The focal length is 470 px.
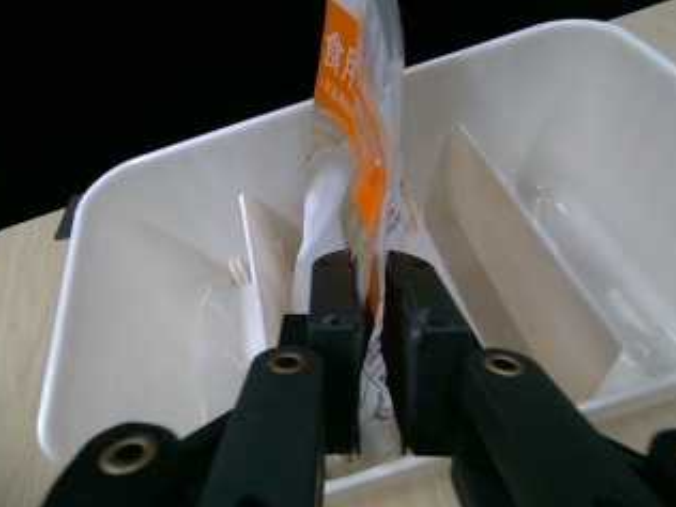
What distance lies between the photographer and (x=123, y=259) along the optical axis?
0.203 metres

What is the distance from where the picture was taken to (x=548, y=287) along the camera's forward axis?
0.573 ft

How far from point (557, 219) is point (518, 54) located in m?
0.087

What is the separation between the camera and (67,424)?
136 millimetres

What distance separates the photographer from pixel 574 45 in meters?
0.202

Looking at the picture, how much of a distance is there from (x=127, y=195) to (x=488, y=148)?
0.582 ft

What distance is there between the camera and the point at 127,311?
0.192m

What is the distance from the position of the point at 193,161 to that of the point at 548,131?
6.84 inches

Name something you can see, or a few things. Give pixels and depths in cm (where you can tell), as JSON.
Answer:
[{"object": "white box", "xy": [621, 127], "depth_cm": 19.8}, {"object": "orange packet", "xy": [356, 116]}]

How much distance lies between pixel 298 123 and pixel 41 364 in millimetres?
205

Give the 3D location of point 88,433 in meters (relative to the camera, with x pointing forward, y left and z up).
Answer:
(0.143, 0.079, -0.057)

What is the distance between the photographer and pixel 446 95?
0.211 meters

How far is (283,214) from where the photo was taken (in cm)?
23.9

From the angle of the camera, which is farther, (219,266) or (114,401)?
(219,266)

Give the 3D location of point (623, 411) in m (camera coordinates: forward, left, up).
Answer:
(0.174, -0.105, -0.058)

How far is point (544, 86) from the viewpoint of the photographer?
0.718 feet

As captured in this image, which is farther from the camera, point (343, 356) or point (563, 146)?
point (563, 146)

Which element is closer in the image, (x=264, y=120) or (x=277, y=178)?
(x=264, y=120)
